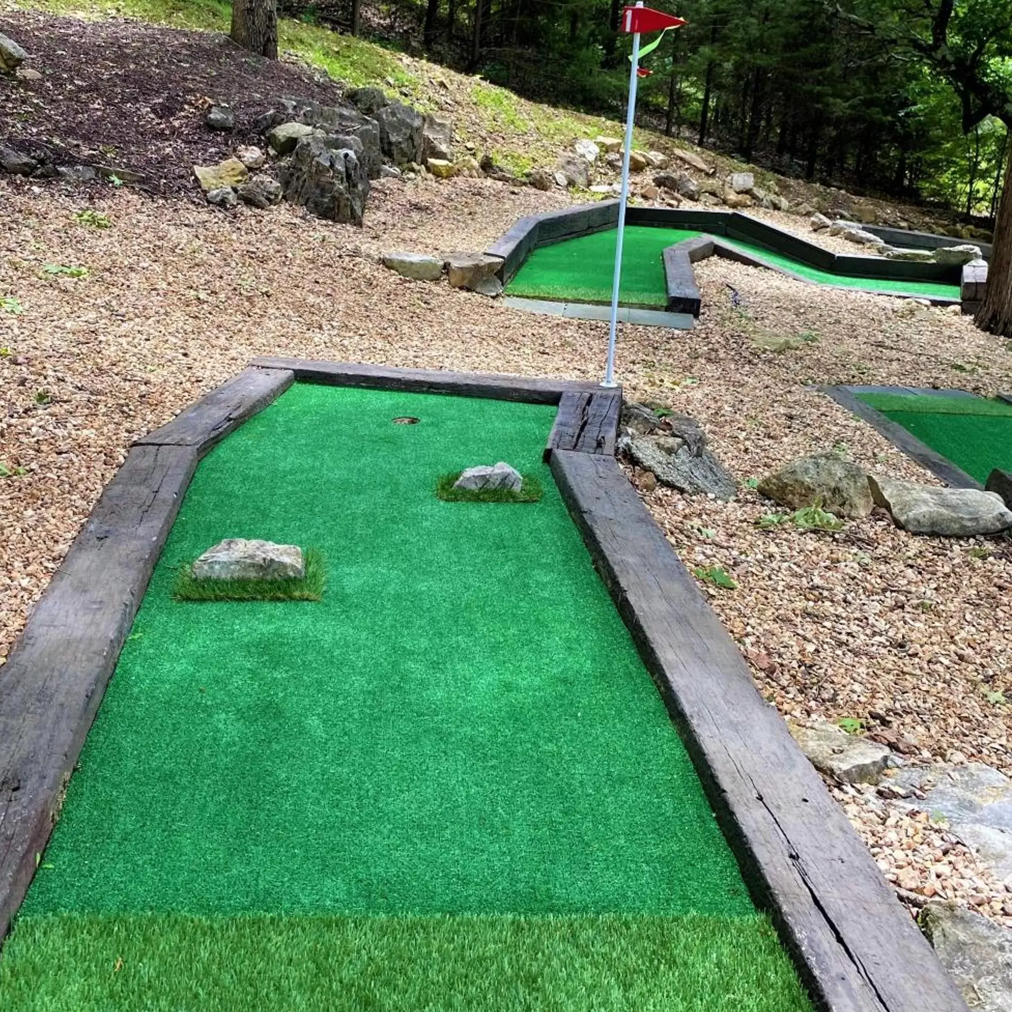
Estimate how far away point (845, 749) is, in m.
2.125
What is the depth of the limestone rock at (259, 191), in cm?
723.0
